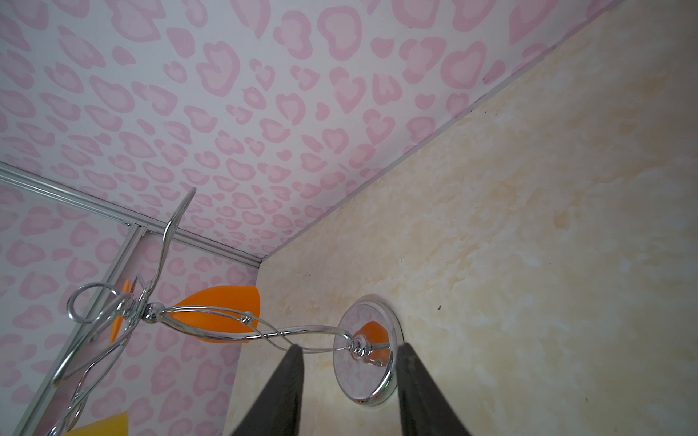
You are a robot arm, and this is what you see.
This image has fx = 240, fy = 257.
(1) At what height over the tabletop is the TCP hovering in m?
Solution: 0.26 meters
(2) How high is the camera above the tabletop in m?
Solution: 0.33 meters
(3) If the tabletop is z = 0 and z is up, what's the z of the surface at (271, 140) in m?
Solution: 0.22 meters
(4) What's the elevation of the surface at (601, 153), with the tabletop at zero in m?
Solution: 0.00 meters
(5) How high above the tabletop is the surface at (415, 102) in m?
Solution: 0.06 meters
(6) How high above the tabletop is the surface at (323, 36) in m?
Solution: 0.26 meters
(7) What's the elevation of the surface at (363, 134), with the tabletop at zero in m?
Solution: 0.08 meters
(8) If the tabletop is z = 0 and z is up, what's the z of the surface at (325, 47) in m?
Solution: 0.24 meters
